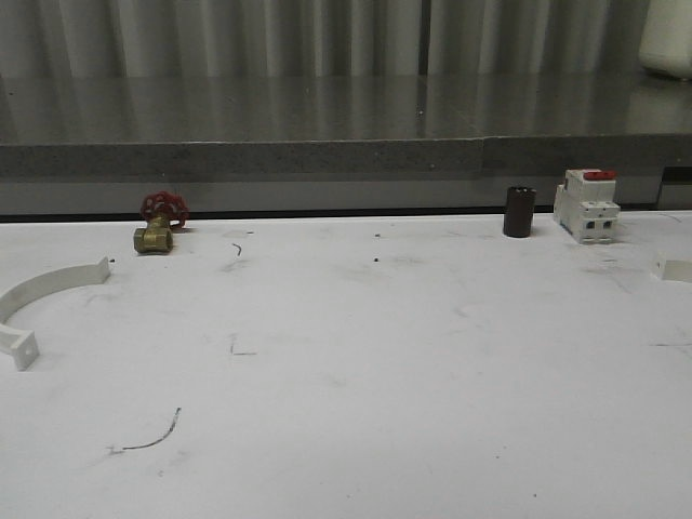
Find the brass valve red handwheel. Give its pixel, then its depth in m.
(160, 208), 0.602 m
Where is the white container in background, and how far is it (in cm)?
(665, 43), 101.4 cm
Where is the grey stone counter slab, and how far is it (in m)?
(54, 128), 1.288 m
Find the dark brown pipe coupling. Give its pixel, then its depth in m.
(519, 212), 0.577 m
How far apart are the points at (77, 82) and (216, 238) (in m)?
0.877
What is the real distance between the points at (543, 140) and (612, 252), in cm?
15.5
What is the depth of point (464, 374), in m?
0.377
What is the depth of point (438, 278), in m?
0.512
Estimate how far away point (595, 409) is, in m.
0.343
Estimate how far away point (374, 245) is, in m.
0.586
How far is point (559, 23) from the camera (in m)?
1.253
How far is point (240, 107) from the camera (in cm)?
127.4
